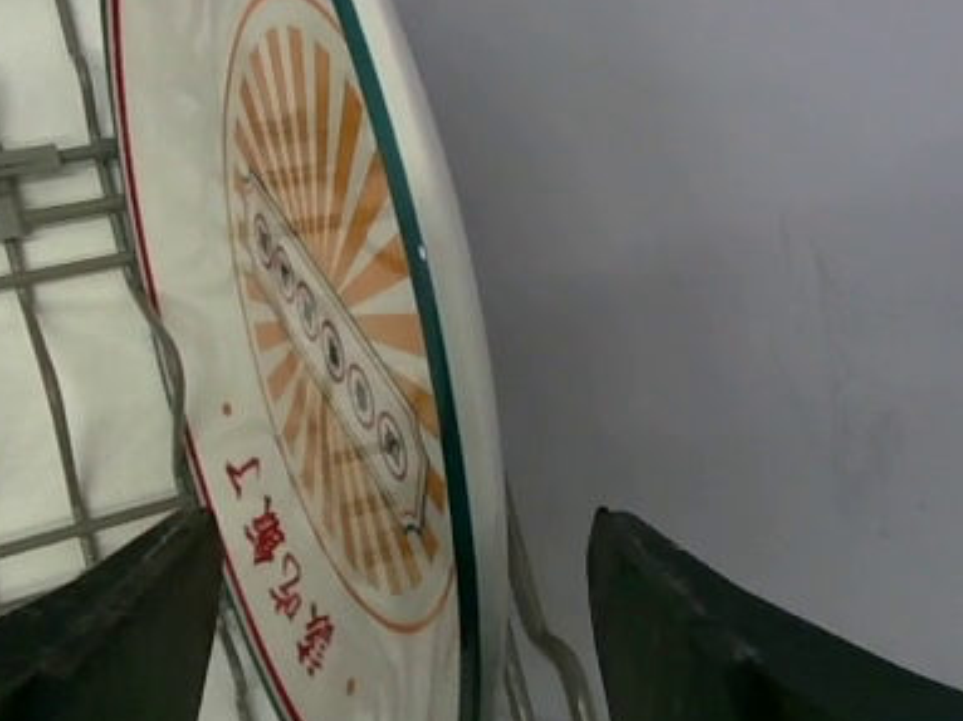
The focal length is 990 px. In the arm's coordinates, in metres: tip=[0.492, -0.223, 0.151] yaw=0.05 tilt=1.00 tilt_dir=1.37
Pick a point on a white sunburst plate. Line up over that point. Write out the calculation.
White sunburst plate: pixel (310, 275)
Going straight down, the gripper lands at: (275, 517)
Offset right in the picture ~ -0.004 m
Offset up in the picture ~ 0.046 m
Picture right, in the arm's axes = (cos(yaw), sin(yaw)) = (cos(0.05), sin(0.05)) = (0.999, 0.050)
Picture up, in the arm's axes = (-sin(yaw), cos(yaw)) = (-0.050, 0.999)
Move = offset right * picture right + offset up * picture up = -0.004 * (0.999, 0.050) + 0.046 * (-0.050, 0.999) = (-0.006, 0.046) m
Goal = tip + move = (0.492, -0.223) + (-0.006, 0.046) = (0.486, -0.177) m
Distance to move = sqrt((-0.006)**2 + 0.046**2) = 0.046 m
Lined up before moving (within 0.02 m)? 0.046 >= 0.02, so no
